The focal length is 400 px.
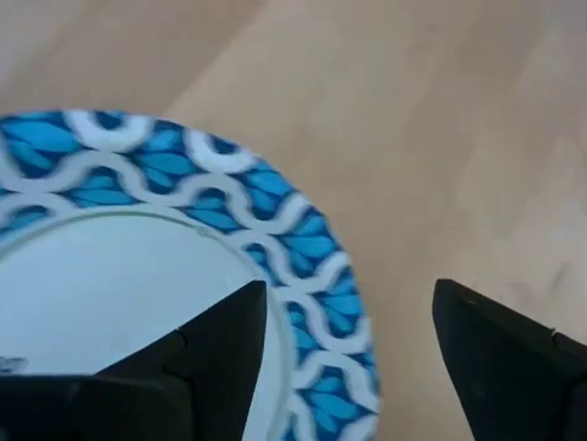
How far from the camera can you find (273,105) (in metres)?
0.193

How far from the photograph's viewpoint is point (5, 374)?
5.67 inches

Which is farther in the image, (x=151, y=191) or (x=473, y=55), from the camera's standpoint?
(x=473, y=55)

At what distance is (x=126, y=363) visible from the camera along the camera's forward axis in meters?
0.062

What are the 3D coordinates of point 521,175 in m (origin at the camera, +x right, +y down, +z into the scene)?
(0.147, -0.029, 0.248)

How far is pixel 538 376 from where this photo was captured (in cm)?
5.8

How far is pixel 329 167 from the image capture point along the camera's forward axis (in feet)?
0.659

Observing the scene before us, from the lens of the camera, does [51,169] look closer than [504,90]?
Yes

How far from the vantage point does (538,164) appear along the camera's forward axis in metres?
0.255

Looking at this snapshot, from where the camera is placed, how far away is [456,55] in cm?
23.9

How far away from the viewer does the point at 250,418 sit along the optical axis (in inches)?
6.58

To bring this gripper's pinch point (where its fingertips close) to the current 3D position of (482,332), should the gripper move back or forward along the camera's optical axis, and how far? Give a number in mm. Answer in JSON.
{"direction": "back", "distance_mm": 36}

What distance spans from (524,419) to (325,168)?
0.497 feet

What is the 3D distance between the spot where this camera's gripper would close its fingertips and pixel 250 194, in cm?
5.4

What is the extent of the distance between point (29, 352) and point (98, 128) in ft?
0.286

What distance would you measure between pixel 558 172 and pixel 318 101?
0.588 feet

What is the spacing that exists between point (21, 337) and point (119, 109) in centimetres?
9.6

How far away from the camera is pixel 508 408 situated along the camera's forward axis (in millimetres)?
66

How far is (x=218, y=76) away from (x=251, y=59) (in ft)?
0.063

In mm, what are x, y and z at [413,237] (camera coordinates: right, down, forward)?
(66, 9, 214)

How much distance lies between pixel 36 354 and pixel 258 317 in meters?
0.104

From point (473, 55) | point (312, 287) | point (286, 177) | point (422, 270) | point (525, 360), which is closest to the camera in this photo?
point (525, 360)

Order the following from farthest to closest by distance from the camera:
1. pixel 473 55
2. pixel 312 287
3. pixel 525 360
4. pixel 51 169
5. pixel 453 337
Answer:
pixel 473 55, pixel 312 287, pixel 51 169, pixel 453 337, pixel 525 360

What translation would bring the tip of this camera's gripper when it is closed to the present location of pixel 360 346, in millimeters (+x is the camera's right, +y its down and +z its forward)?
(11, 28, 41)

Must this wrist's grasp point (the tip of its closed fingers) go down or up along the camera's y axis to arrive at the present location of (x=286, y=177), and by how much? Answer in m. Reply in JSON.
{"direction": "up", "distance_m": 0.041}

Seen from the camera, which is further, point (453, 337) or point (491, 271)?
point (491, 271)

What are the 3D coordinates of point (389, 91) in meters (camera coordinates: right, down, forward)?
(0.053, -0.072, 0.219)
